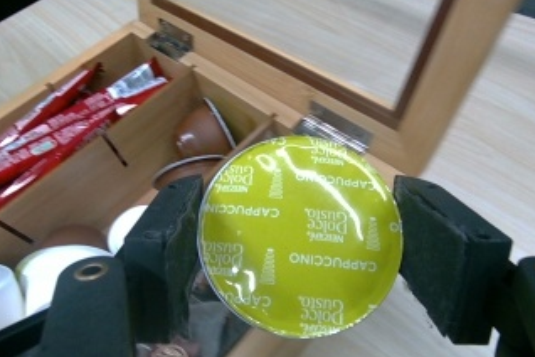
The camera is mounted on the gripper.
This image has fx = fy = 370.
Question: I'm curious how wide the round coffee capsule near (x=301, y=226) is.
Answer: 4.5 cm.

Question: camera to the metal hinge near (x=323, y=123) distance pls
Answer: 19.3 cm.

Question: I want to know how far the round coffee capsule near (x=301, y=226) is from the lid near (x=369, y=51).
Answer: 29.2 cm.

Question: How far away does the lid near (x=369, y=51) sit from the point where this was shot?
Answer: 33.1 cm.

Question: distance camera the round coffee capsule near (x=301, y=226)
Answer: 8.2 cm.

